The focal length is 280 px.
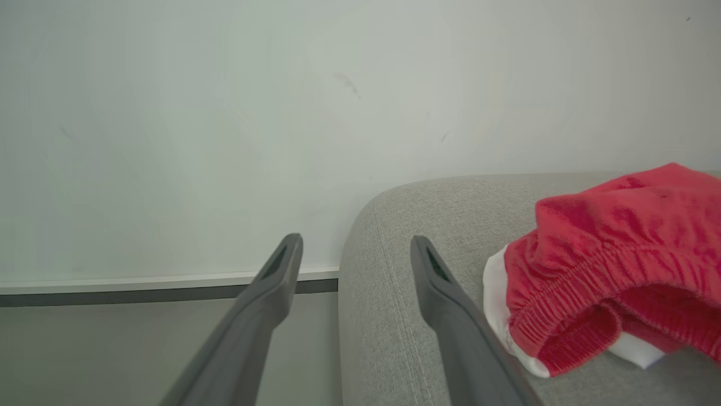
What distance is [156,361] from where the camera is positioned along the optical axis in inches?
18.53

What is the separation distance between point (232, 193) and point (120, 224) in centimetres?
21.8

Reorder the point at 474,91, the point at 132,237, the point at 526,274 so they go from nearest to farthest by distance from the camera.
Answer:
the point at 526,274
the point at 474,91
the point at 132,237

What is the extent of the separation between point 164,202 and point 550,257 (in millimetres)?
548

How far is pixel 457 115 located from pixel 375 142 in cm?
13.8

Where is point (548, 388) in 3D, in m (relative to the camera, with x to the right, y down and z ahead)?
(0.094, 0.081, 0.131)

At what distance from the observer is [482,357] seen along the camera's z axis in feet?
0.202

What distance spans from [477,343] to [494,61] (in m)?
0.460

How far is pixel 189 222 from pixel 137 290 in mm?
216

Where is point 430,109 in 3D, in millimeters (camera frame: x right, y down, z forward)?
(111, -181, 427)

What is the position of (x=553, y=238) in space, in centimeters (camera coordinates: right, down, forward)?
(9.2, 0.6, 12.8)

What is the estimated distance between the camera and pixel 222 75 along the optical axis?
373 mm

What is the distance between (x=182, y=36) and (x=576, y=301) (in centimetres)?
47.9

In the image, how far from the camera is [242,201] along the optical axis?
484mm

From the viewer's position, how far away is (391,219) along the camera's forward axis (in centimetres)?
28.3

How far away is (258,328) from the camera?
2.87 inches

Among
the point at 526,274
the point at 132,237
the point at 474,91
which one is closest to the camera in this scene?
the point at 526,274

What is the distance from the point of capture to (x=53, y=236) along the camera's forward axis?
0.478 metres

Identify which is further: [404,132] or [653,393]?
[404,132]

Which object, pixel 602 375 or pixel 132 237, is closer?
pixel 602 375

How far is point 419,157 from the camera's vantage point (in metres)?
0.471

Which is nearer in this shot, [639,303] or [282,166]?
[639,303]

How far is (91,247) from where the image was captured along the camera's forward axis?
1.642 ft
